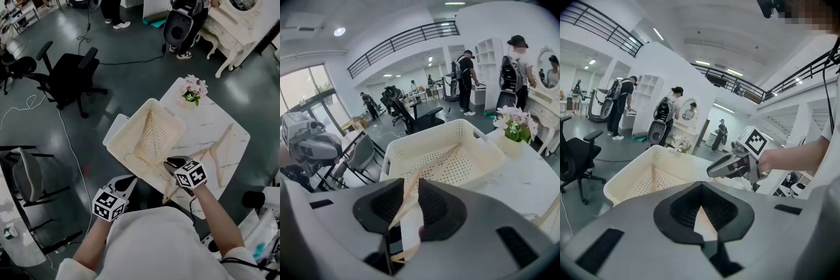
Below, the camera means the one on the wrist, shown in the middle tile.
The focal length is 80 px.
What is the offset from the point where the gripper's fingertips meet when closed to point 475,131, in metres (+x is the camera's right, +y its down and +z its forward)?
(0.222, -0.080, 0.169)

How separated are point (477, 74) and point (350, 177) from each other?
4.593m

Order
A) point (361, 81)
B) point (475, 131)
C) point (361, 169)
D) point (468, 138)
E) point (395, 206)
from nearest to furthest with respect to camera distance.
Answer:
point (395, 206) → point (475, 131) → point (468, 138) → point (361, 169) → point (361, 81)

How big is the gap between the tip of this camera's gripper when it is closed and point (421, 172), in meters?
0.277

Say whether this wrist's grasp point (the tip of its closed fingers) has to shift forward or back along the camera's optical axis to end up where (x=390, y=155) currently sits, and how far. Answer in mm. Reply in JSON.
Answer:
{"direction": "forward", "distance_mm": 225}

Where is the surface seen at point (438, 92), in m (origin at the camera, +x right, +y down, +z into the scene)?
(0.982, -2.430, 3.883)

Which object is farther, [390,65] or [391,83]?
[391,83]

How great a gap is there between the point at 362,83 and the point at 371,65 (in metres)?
1.264

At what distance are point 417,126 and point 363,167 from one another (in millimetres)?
923

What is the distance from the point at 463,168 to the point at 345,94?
579.8cm

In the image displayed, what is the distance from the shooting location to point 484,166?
0.251m

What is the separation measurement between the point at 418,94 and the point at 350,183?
4491mm

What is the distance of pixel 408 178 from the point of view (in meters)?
0.358

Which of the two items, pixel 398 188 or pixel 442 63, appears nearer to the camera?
pixel 398 188

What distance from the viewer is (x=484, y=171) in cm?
24.9

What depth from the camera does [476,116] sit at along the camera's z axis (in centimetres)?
189.0

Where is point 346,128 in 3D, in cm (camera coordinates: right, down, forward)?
(-391.2, -58.2, 336.4)

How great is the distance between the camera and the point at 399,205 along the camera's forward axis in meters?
0.087

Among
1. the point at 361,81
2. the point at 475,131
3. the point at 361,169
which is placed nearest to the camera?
the point at 475,131

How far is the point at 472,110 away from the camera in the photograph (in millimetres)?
2139

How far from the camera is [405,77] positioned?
390.2 centimetres

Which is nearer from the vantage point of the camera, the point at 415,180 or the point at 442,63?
the point at 415,180

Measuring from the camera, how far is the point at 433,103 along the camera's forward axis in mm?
3484

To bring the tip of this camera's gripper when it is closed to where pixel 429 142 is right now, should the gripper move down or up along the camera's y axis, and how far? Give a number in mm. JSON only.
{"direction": "up", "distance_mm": 38}

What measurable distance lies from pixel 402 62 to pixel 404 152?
4549 mm

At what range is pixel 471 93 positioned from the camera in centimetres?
227.4

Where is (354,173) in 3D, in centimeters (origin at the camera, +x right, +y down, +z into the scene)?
(-95.0, 50.8, 95.3)
